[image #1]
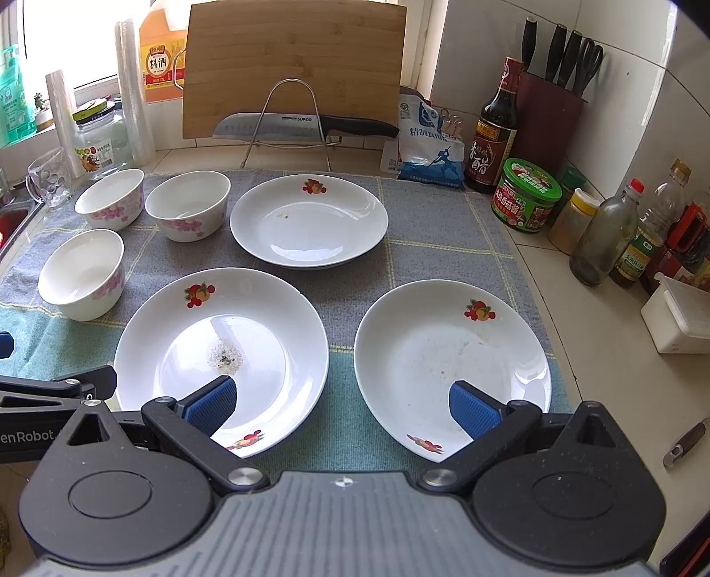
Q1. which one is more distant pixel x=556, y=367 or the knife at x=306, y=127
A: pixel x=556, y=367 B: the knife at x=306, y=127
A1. B

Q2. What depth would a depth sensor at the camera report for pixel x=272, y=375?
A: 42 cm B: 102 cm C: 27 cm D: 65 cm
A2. C

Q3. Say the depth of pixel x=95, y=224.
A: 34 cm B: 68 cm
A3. A

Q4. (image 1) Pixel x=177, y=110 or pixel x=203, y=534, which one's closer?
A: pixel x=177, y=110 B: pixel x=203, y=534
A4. B

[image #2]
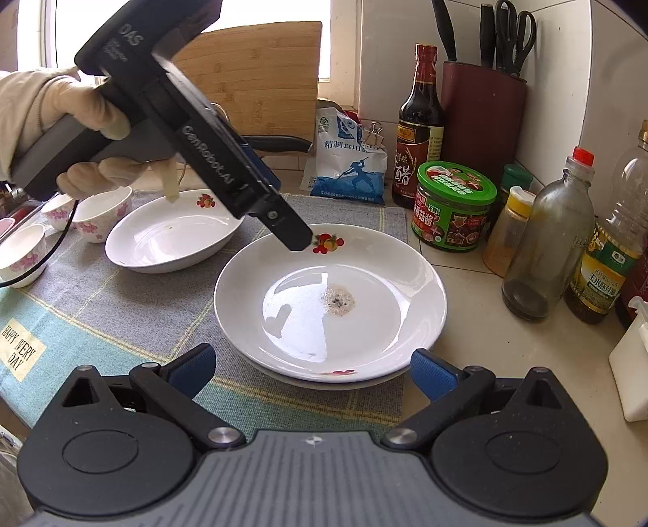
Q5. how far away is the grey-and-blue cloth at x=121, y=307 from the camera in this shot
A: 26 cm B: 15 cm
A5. A

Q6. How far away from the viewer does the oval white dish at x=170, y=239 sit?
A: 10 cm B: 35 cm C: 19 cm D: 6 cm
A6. B

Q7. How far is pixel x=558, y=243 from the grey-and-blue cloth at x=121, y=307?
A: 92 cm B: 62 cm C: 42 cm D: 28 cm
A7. C

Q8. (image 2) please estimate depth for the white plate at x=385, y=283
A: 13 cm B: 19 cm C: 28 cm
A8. C

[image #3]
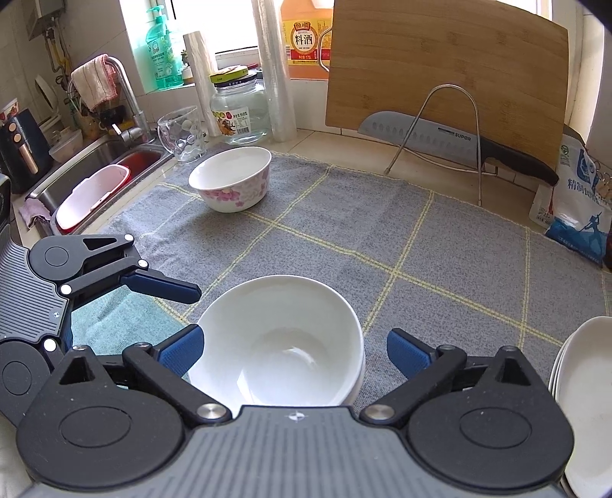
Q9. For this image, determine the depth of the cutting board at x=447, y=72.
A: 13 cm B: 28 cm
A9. B

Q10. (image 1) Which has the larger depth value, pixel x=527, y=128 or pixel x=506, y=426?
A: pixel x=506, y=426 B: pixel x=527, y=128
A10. B

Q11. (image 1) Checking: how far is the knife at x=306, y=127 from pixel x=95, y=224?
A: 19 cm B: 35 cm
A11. B

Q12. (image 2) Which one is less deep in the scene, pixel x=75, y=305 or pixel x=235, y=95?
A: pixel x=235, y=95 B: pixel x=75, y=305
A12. B

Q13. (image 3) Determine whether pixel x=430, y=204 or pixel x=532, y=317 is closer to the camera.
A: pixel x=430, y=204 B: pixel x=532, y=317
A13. B

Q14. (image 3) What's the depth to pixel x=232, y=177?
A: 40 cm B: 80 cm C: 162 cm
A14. A

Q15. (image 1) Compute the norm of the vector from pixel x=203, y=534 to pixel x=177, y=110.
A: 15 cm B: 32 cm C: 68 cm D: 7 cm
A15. C

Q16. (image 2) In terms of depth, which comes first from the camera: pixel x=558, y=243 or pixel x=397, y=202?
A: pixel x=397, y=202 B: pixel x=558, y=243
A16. B

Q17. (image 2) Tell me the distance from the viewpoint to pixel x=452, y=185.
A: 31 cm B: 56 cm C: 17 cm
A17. A

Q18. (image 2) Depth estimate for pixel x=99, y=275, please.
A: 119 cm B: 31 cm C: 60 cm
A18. B

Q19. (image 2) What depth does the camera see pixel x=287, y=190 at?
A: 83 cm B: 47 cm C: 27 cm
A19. B

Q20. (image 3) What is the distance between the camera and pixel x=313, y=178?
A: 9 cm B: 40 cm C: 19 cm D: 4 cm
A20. B

